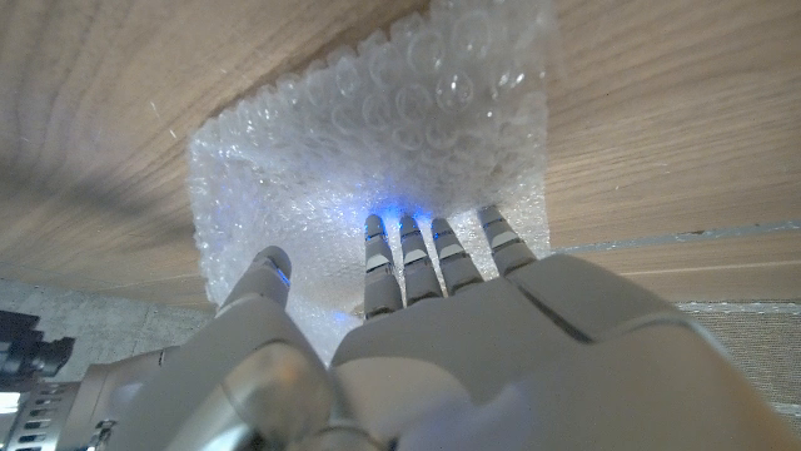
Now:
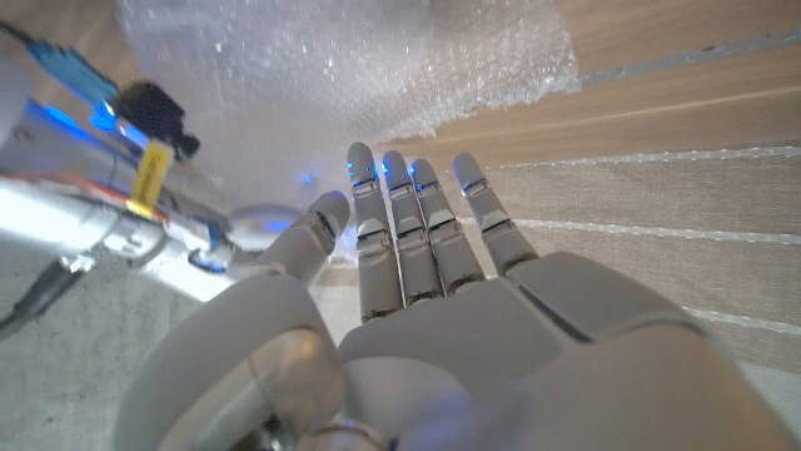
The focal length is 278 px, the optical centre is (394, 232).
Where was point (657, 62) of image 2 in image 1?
[647, 239]
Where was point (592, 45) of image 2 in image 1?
[578, 225]
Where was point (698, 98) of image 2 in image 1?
[692, 265]
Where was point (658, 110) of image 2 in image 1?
[652, 273]
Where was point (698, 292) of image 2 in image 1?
out of view
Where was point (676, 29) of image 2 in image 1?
[663, 217]
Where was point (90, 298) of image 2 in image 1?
out of view
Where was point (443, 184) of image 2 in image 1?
hidden
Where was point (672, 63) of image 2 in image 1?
[662, 240]
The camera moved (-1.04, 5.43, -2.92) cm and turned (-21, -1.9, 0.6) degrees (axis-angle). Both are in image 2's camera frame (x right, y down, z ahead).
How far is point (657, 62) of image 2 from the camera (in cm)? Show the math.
In image 1: (647, 239)
Lens distortion: small, but non-square pixels can throw off triangulation
Estimated depth ≈ 23.1 cm
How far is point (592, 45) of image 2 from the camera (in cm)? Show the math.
In image 1: (578, 225)
Lens distortion: small, but non-square pixels can throw off triangulation
Estimated depth ≈ 21.6 cm
